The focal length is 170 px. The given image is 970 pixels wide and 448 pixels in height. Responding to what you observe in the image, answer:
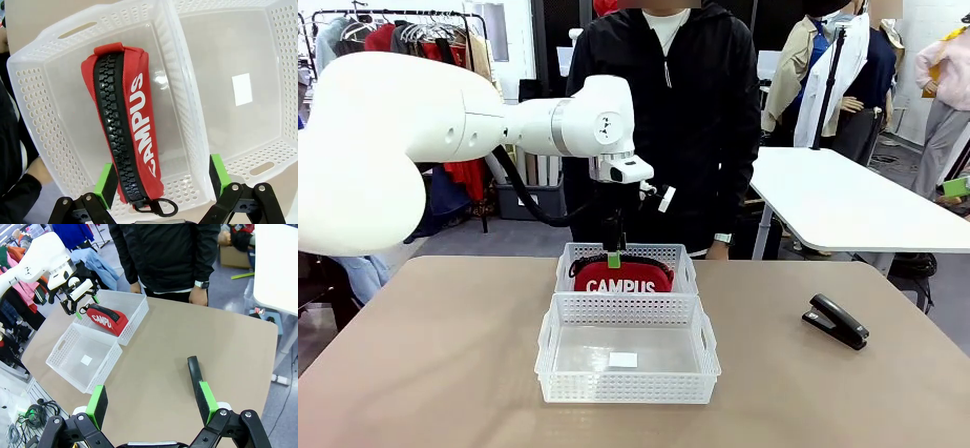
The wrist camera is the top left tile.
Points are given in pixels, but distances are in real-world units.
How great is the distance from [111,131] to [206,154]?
0.119 m

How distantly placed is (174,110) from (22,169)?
0.385 metres

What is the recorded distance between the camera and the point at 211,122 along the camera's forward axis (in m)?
0.266

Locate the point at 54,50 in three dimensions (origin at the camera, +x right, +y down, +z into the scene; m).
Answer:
(-0.137, -0.092, 0.203)

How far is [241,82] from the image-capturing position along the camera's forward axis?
249 mm

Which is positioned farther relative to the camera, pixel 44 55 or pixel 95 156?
pixel 95 156

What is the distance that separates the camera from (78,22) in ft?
0.511

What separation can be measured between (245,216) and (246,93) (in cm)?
35.0

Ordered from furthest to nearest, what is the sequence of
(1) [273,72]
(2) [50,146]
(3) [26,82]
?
1. (1) [273,72]
2. (2) [50,146]
3. (3) [26,82]

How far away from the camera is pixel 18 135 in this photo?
0.298 m

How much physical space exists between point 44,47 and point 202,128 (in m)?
0.220

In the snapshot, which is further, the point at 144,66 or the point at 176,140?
the point at 176,140

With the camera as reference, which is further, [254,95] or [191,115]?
[254,95]

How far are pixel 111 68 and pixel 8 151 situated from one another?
12.57 inches

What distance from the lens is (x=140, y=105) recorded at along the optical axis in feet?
0.702

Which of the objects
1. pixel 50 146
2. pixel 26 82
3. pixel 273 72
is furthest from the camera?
pixel 273 72

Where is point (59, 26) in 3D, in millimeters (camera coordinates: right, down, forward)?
(-100, -97, 148)

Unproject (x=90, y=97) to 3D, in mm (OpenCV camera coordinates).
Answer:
(-91, -27, 246)

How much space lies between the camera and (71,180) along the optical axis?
237 millimetres

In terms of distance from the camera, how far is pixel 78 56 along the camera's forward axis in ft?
0.745

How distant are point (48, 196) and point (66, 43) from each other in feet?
6.069

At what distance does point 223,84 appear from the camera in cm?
24.9

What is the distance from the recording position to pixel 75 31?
7.36 inches
